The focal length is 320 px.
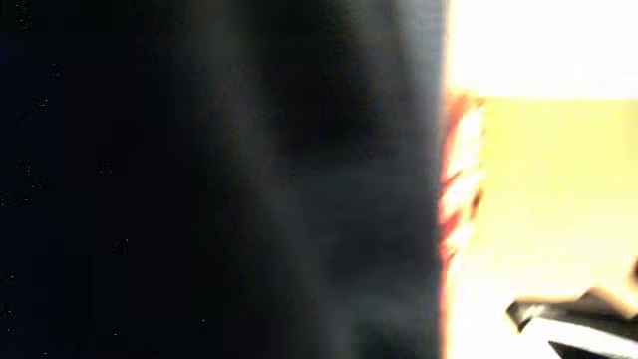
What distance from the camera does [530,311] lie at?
22.2cm

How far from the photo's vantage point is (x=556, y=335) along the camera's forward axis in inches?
8.36

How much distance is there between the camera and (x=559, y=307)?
0.750ft

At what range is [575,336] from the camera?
0.685 feet
